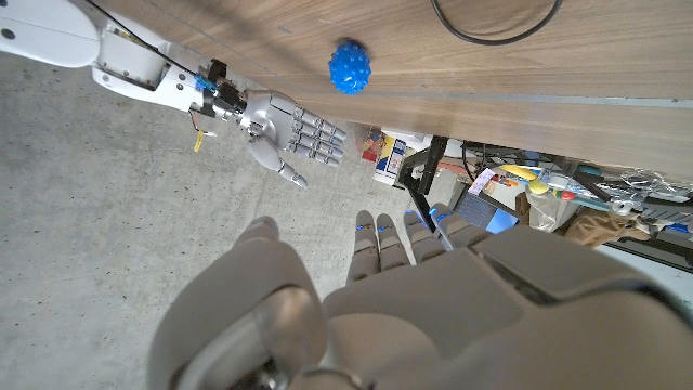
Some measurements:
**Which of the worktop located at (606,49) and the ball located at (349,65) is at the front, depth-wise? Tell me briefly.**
The worktop.

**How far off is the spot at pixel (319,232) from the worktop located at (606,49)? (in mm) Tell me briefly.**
It comes to 1146 millimeters.

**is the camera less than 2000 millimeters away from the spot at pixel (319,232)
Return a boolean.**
True

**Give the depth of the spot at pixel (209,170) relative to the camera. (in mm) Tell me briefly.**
The depth is 821 millimeters.

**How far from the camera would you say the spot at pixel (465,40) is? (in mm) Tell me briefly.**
Estimated at 240 millimeters.

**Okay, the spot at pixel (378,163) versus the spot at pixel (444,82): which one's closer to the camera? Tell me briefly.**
The spot at pixel (444,82), I think.

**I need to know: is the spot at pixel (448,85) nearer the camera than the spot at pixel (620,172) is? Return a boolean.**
True

